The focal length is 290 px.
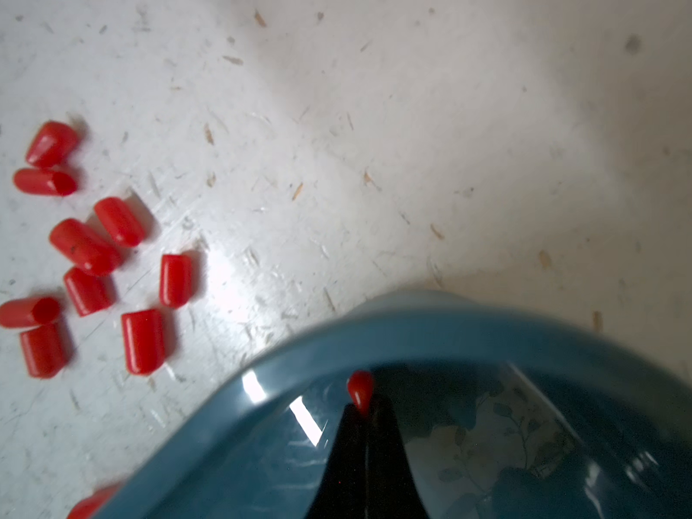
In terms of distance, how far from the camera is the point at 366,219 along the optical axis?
0.332 feet

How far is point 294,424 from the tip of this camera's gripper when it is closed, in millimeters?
26

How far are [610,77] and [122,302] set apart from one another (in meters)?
0.186

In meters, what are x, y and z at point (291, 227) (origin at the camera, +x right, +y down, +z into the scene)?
(-0.019, -0.011, 0.105)

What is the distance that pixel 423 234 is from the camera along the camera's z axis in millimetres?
100

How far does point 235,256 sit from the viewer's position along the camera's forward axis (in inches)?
4.31

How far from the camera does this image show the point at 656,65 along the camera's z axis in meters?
0.085

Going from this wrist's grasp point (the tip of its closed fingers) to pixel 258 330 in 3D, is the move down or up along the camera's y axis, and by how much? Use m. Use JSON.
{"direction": "up", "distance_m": 0.024}

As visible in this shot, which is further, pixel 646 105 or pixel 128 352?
pixel 128 352

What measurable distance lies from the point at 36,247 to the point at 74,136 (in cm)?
4.5

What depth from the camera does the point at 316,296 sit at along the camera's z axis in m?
0.107

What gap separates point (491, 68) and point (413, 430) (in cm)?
11.5

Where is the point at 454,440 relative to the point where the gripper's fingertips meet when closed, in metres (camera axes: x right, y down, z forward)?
(0.032, 0.008, 0.003)

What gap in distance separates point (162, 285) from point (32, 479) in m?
0.111

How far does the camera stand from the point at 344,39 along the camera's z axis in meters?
0.096

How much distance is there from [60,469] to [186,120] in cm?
14.8

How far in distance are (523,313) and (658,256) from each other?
0.149 ft

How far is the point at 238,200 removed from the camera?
0.350 ft

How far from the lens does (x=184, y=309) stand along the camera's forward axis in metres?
0.115

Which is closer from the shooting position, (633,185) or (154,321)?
(633,185)

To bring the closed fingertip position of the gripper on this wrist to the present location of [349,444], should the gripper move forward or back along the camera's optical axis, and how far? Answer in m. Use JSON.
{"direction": "back", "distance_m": 0.018}

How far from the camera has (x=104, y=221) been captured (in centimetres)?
10.7

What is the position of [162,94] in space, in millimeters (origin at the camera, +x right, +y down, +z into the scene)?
(-65, -55, 106)

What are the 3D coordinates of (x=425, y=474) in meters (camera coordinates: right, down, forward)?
(0.028, 0.070, 0.101)
